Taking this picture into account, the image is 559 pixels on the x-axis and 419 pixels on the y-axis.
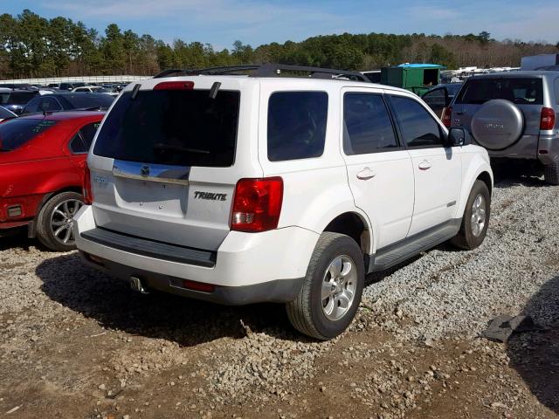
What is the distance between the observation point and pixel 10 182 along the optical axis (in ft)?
18.1

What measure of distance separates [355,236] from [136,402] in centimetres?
201

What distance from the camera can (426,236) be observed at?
199 inches

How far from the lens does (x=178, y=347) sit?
12.7 feet

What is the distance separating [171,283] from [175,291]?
63 mm

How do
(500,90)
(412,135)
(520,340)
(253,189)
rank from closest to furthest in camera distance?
1. (253,189)
2. (520,340)
3. (412,135)
4. (500,90)

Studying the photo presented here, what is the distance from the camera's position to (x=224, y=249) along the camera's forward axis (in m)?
3.25

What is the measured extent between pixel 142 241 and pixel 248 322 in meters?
1.07

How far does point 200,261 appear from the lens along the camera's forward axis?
3336mm

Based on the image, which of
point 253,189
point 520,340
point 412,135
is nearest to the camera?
point 253,189

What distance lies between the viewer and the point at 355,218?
4094 millimetres

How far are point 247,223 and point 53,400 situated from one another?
5.12 ft

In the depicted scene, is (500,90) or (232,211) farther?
(500,90)

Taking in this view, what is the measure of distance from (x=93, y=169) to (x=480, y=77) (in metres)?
7.60

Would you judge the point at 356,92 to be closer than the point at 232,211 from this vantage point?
No

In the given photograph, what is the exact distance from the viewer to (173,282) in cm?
347

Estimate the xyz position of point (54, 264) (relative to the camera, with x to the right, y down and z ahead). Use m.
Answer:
(-2.28, 0.56, 5.55)

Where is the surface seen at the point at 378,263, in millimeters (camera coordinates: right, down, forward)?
(793, 429, 4375)

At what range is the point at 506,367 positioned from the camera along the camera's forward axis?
3.56 m

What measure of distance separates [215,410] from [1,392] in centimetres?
134

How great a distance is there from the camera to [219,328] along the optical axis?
414 centimetres

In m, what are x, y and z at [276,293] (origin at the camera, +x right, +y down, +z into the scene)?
(-0.02, 0.53, 3.45)
